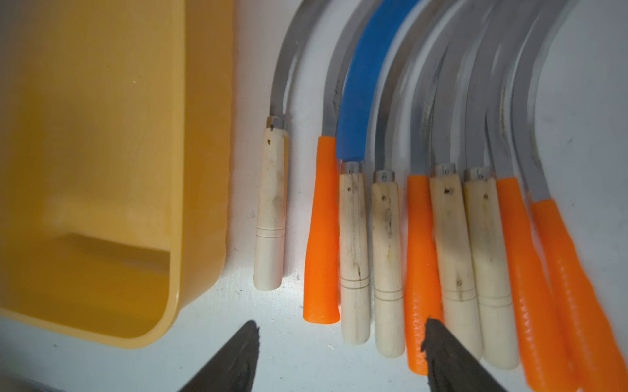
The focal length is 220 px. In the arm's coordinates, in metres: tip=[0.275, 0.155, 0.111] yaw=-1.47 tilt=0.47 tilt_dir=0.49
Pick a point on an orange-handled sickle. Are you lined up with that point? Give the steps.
Orange-handled sickle: pixel (422, 281)
Where the gripper would land: (345, 268)
Error right in the picture ~ 0.056 m
Error up in the picture ~ -0.006 m
Picture right, in the arm's axes = (cos(yaw), sin(yaw)) = (cos(-1.47), sin(-1.47)) = (0.101, -0.995)
Picture up, in the arm's axes = (-sin(yaw), cos(yaw)) = (0.995, 0.101)
Move = error right * picture right + error up * picture up = 0.056 * (0.101, -0.995) + (-0.006) * (0.995, 0.101) = (0.000, -0.056) m
New position = tip + move = (0.275, 0.155) + (0.000, -0.056) = (0.275, 0.099) m
Distance to move = sqrt(0.000**2 + (-0.056)**2) = 0.056 m
Lined up (within 0.02 m)? 0.056 >= 0.02, so no
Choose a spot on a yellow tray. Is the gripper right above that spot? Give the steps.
Yellow tray: pixel (116, 91)
Where the gripper would land: (345, 268)
Error right in the picture ~ -0.216 m
Error up in the picture ~ 0.142 m
Picture right, in the arm's axes = (cos(yaw), sin(yaw)) = (cos(-1.47), sin(-1.47)) = (0.101, -0.995)
Picture up, in the arm's axes = (-sin(yaw), cos(yaw)) = (0.995, 0.101)
Move = error right * picture right + error up * picture up = -0.216 * (0.101, -0.995) + 0.142 * (0.995, 0.101) = (0.119, 0.229) m
New position = tip + move = (0.275, 0.155) + (0.119, 0.229) = (0.394, 0.384) m
Distance to move = sqrt(0.119**2 + 0.229**2) = 0.258 m
Lined up (within 0.02 m)? 0.258 >= 0.02, so no
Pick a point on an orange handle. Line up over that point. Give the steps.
Orange handle: pixel (321, 312)
Where the gripper would land: (345, 268)
Error right in the picture ~ -0.019 m
Error up in the picture ~ -0.034 m
Picture right, in the arm's axes = (cos(yaw), sin(yaw)) = (cos(-1.47), sin(-1.47)) = (0.101, -0.995)
Picture up, in the arm's axes = (-sin(yaw), cos(yaw)) = (0.995, 0.101)
Move = error right * picture right + error up * picture up = -0.019 * (0.101, -0.995) + (-0.034) * (0.995, 0.101) = (-0.036, 0.015) m
New position = tip + move = (0.275, 0.155) + (-0.036, 0.015) = (0.239, 0.170) m
Distance to move = sqrt((-0.036)**2 + 0.015**2) = 0.039 m
Lined up already (within 0.02 m)? 0.039 >= 0.02, so no
